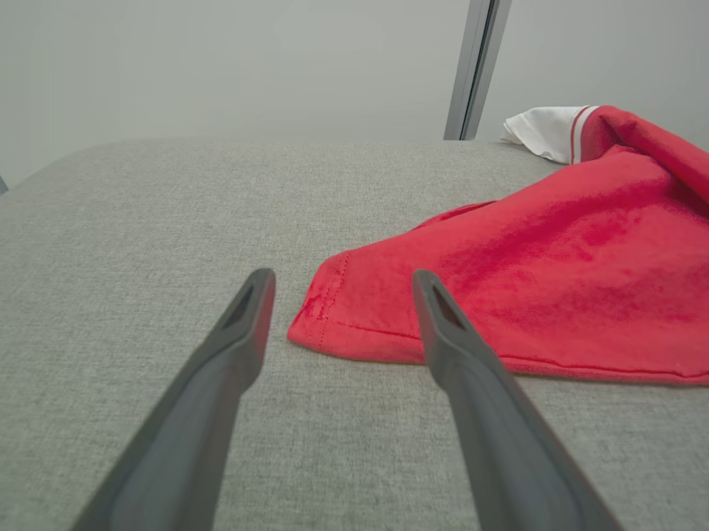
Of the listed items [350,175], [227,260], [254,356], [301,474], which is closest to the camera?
[254,356]

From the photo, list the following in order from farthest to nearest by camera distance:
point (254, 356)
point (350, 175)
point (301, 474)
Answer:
point (350, 175), point (301, 474), point (254, 356)

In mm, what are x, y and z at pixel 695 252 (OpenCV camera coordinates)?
(183, -7, 188)

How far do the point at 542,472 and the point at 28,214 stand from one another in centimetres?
36.5

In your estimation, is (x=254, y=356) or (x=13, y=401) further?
(x=13, y=401)

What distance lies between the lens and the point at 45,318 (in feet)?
0.623

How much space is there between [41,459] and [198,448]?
13.1 centimetres

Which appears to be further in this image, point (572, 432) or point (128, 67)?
point (128, 67)

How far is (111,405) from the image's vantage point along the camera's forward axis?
154mm

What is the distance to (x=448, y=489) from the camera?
13.3cm

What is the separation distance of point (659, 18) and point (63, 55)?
996 mm

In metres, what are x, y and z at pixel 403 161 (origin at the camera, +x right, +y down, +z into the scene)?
(0.045, -0.096, 0.331)

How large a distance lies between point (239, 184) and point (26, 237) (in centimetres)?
15.2

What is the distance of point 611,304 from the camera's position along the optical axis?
176 mm

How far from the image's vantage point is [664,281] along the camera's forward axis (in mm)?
180

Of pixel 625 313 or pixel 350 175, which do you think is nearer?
pixel 625 313

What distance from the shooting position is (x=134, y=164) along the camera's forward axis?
13.33 inches

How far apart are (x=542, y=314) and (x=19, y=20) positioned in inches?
34.15

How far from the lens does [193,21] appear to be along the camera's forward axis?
1.831 ft

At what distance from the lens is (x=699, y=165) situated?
0.756ft

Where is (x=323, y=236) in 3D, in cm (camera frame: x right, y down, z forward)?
(-2.0, -2.0, 23.8)

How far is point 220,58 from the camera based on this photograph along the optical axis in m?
0.594

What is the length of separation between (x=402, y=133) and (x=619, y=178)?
0.496 meters
